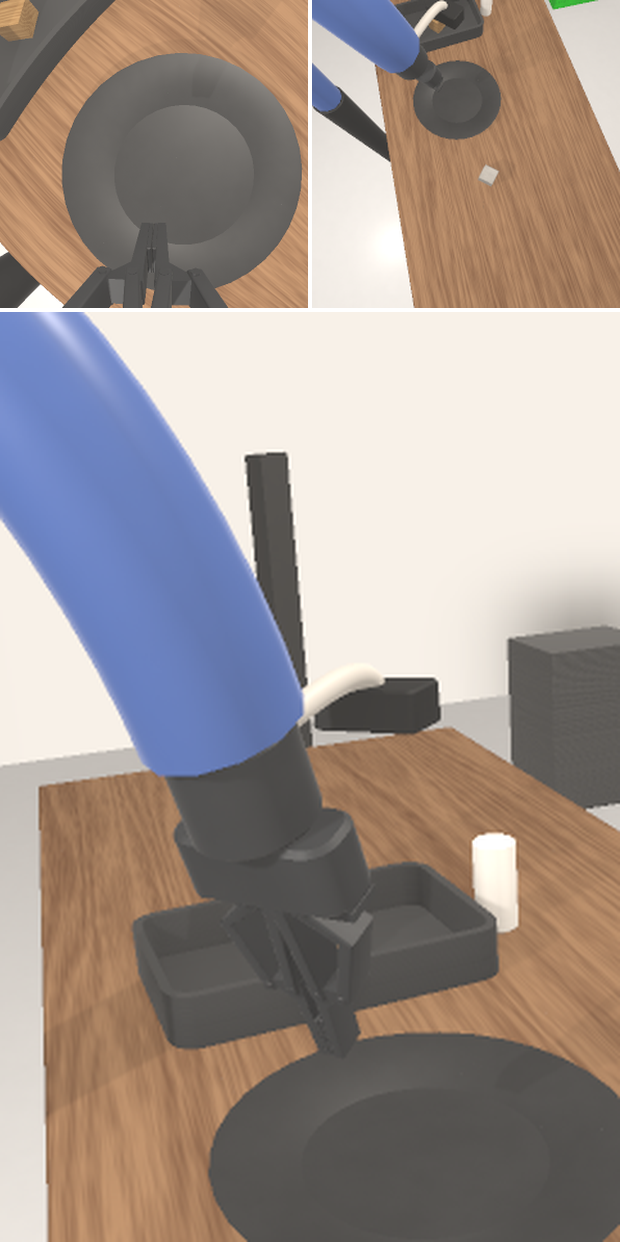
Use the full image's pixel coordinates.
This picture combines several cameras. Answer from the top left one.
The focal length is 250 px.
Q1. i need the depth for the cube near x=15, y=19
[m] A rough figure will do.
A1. 0.22

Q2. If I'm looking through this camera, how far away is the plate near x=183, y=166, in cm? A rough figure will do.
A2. 25

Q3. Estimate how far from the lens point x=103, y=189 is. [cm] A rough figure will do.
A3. 24

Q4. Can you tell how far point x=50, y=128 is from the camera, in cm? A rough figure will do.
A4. 26

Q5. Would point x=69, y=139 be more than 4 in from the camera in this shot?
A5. Yes.

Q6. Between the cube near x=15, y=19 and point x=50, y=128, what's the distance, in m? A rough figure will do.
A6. 0.13

